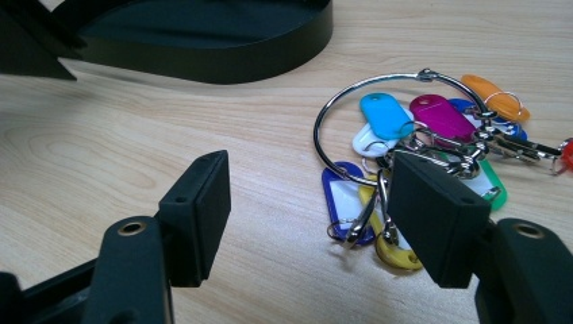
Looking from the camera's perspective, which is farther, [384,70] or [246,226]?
[384,70]

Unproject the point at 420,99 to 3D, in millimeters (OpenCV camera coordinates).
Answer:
(84, -39, 182)

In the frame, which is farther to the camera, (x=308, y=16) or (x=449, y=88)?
(x=308, y=16)

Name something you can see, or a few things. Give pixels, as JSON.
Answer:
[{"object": "large steel ring", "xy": [338, 107]}]

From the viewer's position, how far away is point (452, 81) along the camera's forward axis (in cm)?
16.1

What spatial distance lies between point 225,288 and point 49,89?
253 mm

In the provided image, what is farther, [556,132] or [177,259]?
[556,132]

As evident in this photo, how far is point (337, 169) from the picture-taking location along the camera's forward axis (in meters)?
0.151

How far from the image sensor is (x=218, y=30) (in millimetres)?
288

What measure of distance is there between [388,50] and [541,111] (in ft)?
0.349

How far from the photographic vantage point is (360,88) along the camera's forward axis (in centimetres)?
20.1

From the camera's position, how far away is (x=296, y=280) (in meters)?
0.124

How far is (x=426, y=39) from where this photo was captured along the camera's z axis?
0.231 meters

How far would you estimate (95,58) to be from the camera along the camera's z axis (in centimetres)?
26.9

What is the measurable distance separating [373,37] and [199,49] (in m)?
0.141

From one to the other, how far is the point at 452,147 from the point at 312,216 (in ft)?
0.243

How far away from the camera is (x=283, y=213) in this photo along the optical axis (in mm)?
146

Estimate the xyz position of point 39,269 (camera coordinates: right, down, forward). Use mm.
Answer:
(-121, 53, 143)
